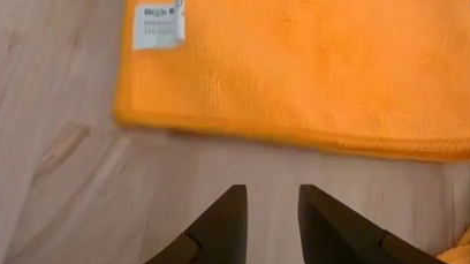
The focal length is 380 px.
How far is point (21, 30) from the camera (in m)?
0.161
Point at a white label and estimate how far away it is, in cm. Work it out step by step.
Position in the image: (159, 17)
Endpoints: (134, 21), (183, 21)
Size in pixels = 183 - 134 = 49 px
Real size ≈ 2.2 cm
Distance from the camera = focal length × real size / size in pixels = 380 × 2.2 / 49 = 17.1 cm
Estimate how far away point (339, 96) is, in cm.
17.7
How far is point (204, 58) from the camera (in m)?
0.166
